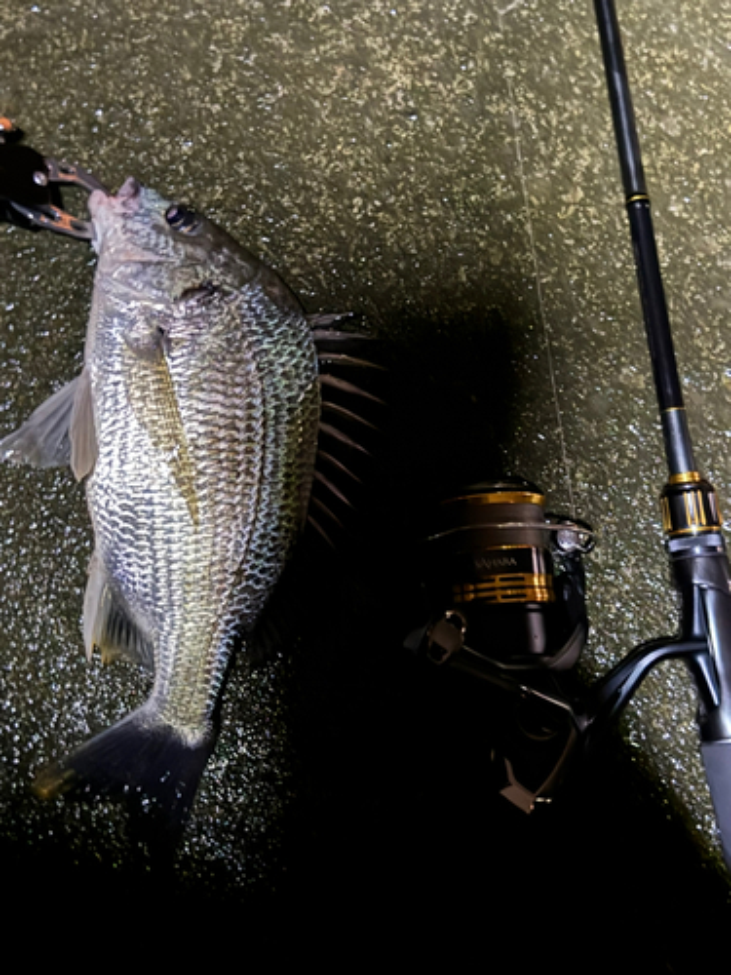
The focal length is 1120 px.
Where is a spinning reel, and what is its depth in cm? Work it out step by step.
Location: (511, 623)
Edges: (492, 482), (538, 802)
Apparent size = √((538 - 492)² + (802 - 482)²) = 323 px
Real size ≈ 12.8 cm
Depth = focal length · real size / apparent size = 1120 · 12.8 / 323 = 44.4 cm
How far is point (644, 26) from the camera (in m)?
0.585
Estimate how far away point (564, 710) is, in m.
0.423
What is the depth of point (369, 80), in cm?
52.8
